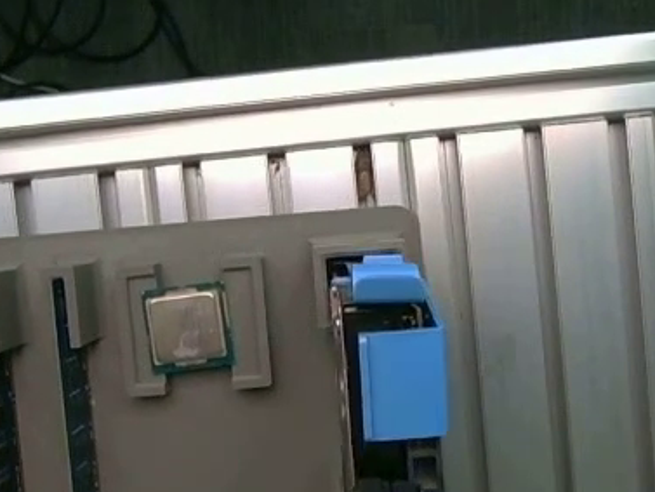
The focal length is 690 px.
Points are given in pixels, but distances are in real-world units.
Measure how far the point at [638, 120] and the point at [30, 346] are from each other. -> 11.8 in
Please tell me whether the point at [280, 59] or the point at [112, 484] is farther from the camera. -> the point at [280, 59]
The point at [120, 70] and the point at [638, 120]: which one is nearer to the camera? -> the point at [638, 120]
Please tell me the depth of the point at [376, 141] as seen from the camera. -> 12.6 in
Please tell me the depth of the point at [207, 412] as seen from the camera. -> 12.4 in
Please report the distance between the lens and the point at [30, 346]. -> 12.5 in
